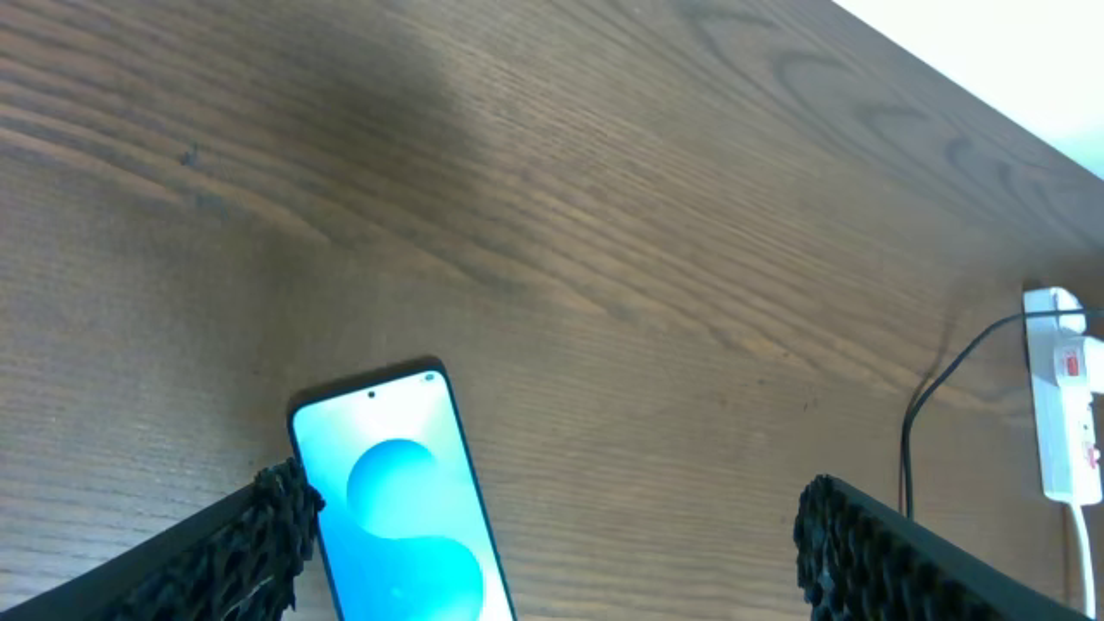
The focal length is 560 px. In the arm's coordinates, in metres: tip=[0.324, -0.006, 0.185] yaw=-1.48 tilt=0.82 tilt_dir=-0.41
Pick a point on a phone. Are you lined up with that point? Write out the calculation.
Phone: pixel (373, 423)
Going straight down, the gripper lands at: (368, 468)
Gap right in the picture: about 0.000 m
Gap up in the picture: about 0.020 m
Picture right, in the arm's axes = (cos(yaw), sin(yaw)) = (cos(-1.48), sin(-1.48)) = (0.091, -0.996)
Picture up, in the arm's axes = (-sin(yaw), cos(yaw)) = (0.996, 0.091)
Move = gap right * picture right + gap up * picture up = 0.000 * (0.091, -0.996) + 0.020 * (0.996, 0.091) = (0.020, 0.002) m
Target = tip + move = (0.324, -0.006) + (0.020, 0.002) = (0.344, -0.004) m
Distance to move = sqrt(0.020^2 + 0.002^2) = 0.02010 m
Lined up (within 0.02 m)? 0.02010 >= 0.02, so no
